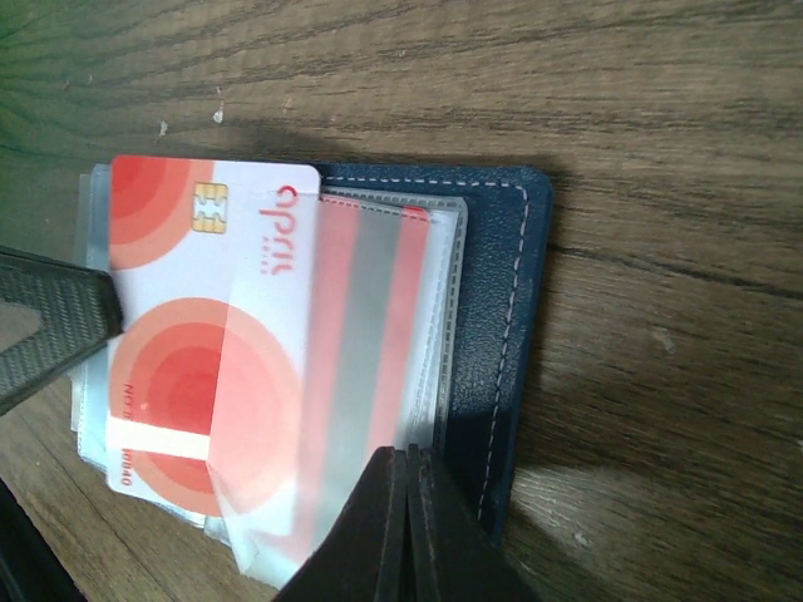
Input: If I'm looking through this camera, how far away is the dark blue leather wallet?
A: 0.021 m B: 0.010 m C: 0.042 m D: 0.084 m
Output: D
